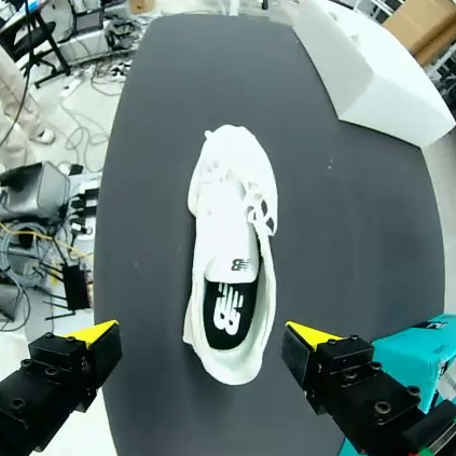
With the shoe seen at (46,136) as the destination, does the white sneaker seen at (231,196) travel closer to the camera or farther from the camera?
(A) farther
(B) closer
A
Is the 160 millimetres opening of the gripper too small for the white sneaker?
(A) No
(B) Yes
A
Horizontally, relative to the shoe, is the white sneaker left or right in the picture?
(A) right
(B) left
A
